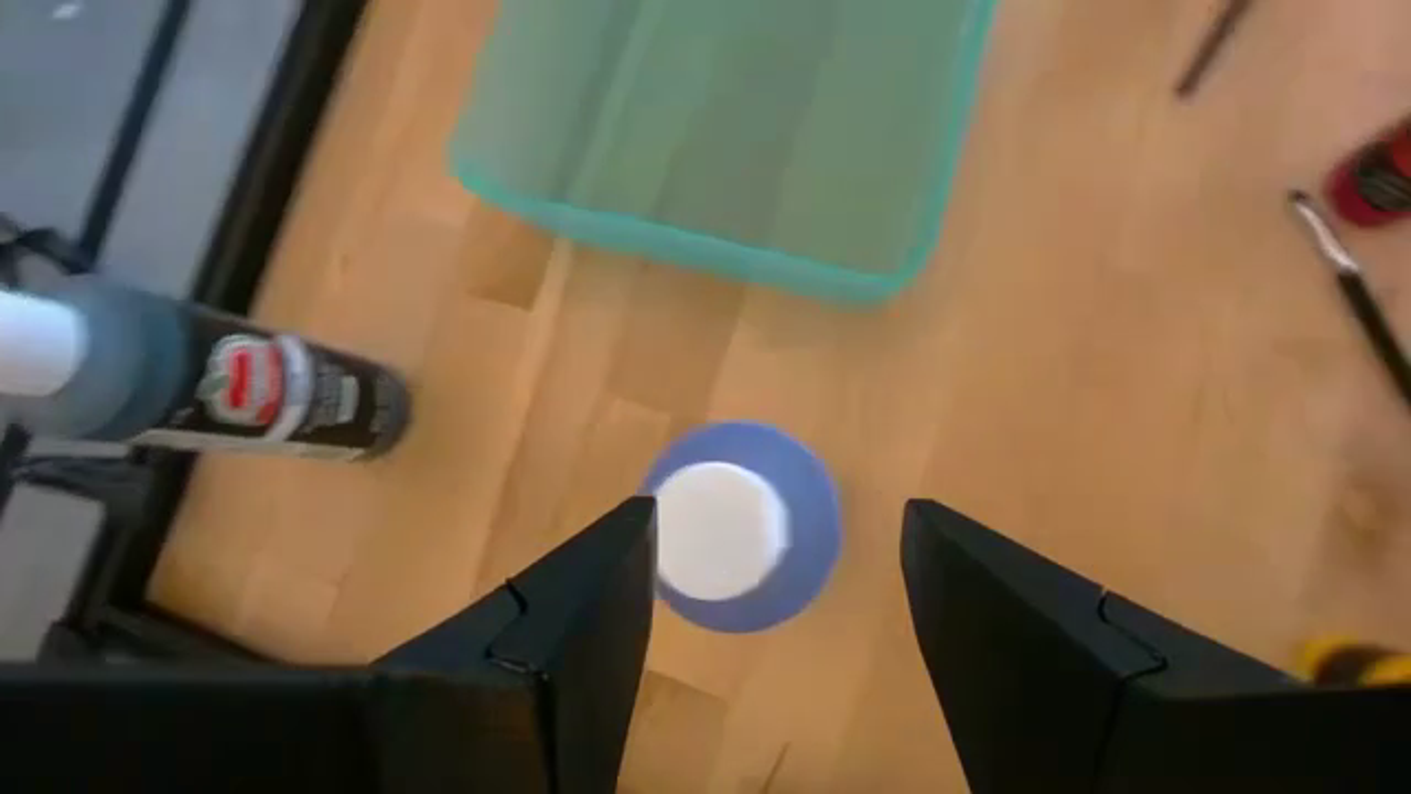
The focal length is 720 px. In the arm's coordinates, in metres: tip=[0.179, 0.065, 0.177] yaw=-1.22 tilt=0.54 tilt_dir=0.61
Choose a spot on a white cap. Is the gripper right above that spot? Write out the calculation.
White cap: pixel (40, 327)
Going straight down, the gripper lands at: (790, 529)
Error right in the picture ≈ -0.198 m
Error up in the picture ≈ 0.054 m
Picture right, in the arm's axes = (cos(yaw), sin(yaw)) = (cos(-1.22), sin(-1.22)) = (0.344, -0.939)
Picture up, in the arm's axes = (-sin(yaw), cos(yaw)) = (0.939, 0.344)
Move = error right × picture right + error up × picture up = -0.198 × (0.344, -0.939) + 0.054 × (0.939, 0.344) = (-0.017, 0.204) m
New position = tip + move = (0.179, 0.065) + (-0.017, 0.204) = (0.162, 0.269) m
Length of the move = √((-0.017)² + 0.204²) = 0.205 m
Lined up (within 0.02 m)? 0.205 ≥ 0.02, so no
